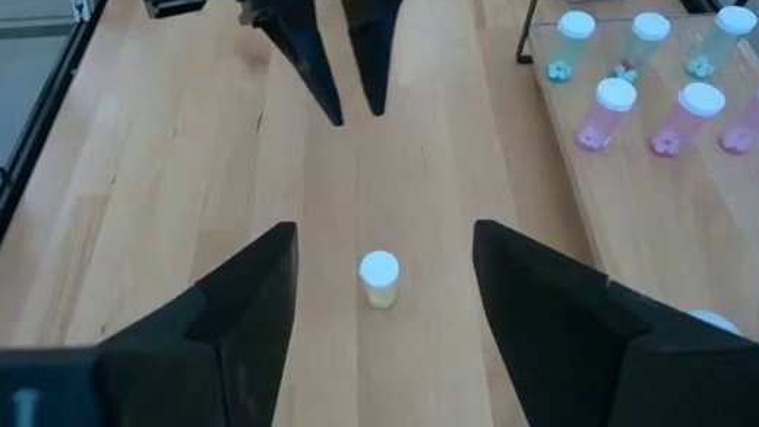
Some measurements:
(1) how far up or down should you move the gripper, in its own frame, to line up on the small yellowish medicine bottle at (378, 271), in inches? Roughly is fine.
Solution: 5 in down.
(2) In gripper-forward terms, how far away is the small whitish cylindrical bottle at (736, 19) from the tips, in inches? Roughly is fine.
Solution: 12 in.
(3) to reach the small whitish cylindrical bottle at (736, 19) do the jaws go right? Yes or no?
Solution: Yes.
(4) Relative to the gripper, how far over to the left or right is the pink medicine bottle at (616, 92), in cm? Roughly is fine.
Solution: 18 cm to the right.
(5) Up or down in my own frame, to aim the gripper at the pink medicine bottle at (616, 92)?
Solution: Down.
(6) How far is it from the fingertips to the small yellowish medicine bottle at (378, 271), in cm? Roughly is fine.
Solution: 23 cm.
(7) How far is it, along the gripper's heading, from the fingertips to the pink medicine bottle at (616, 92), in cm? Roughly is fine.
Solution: 24 cm.
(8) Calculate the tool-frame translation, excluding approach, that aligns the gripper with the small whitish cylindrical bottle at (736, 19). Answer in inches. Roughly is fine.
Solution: 12 in to the right, 1 in up.
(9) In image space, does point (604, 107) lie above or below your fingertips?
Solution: Above.
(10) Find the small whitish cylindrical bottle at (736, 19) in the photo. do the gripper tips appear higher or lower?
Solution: Lower.
